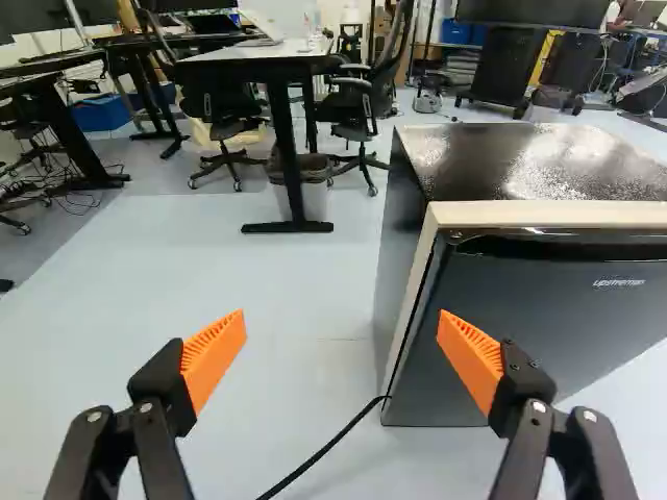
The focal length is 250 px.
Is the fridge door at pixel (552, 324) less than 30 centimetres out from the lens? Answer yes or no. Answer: No.
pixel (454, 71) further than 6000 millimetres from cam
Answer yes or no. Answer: No.
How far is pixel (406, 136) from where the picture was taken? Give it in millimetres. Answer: 503 millimetres.
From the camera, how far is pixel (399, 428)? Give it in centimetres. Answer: 81.4 centimetres.
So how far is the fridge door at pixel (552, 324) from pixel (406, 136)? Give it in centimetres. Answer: 41.7 centimetres.
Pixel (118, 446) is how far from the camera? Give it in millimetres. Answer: 100 millimetres.
